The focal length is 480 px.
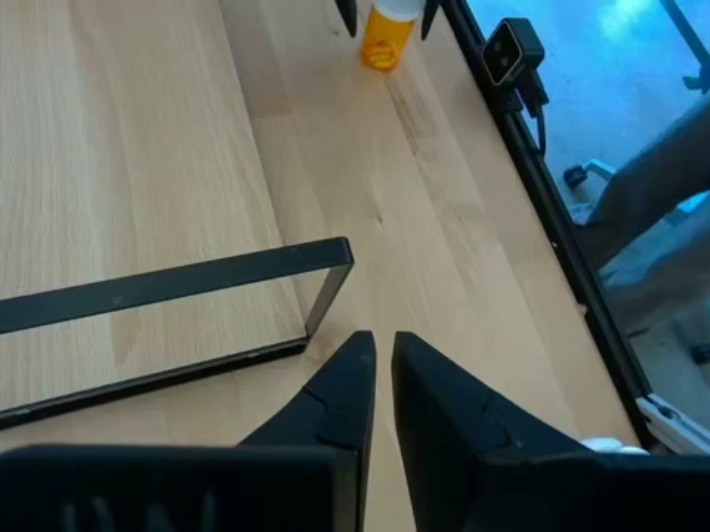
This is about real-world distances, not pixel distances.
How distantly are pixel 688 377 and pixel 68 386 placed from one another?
154.6 centimetres

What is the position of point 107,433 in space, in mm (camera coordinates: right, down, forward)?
(-156, 106, 294)

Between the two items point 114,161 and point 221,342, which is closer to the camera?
point 221,342

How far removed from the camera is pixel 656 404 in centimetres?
37.5

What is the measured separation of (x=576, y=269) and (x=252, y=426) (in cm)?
29.5

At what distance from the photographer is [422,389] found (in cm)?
7.7

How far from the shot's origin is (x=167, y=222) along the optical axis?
30.7 centimetres

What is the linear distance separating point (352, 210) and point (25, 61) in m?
0.259

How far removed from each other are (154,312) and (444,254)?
22.6 cm

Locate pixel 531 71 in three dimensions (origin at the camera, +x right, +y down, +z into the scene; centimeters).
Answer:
(15.8, -17.4, 43.3)

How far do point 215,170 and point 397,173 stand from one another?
158 mm

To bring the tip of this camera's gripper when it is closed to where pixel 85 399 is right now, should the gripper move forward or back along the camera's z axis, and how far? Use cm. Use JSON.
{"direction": "forward", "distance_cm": 15.9}

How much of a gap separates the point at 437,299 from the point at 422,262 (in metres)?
0.032

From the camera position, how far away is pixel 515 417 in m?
0.066

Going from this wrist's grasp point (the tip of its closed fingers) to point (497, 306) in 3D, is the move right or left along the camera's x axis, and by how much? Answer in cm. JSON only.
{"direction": "right", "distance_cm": 10.7}

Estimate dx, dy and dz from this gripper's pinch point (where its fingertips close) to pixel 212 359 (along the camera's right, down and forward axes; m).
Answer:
(-0.091, 0.036, 0.171)

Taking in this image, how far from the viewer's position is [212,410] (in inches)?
12.30

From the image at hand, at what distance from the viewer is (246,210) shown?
0.321 metres

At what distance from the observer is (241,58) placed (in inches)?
16.73

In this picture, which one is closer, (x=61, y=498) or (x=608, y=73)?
(x=61, y=498)

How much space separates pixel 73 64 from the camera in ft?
1.103

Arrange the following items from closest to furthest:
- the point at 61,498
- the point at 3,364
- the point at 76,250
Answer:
1. the point at 61,498
2. the point at 3,364
3. the point at 76,250

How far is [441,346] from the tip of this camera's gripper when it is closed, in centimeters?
26.3

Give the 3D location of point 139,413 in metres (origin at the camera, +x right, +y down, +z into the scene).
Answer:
(-0.139, 0.095, 0.302)

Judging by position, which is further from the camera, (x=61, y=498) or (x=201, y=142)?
(x=201, y=142)

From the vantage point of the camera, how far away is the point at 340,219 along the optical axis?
0.385m

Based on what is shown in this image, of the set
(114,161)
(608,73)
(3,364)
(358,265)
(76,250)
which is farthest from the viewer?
(608,73)
